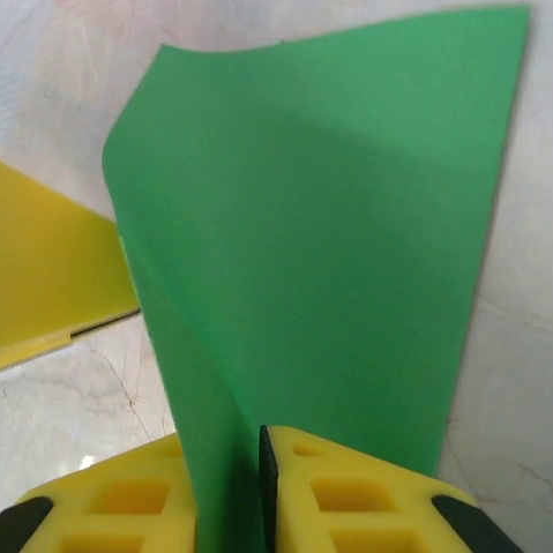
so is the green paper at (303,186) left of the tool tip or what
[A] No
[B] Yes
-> A
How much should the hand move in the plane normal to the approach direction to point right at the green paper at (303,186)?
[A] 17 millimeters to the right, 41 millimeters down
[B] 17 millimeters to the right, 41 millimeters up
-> B
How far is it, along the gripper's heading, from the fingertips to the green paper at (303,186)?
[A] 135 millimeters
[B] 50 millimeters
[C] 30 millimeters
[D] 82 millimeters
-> B
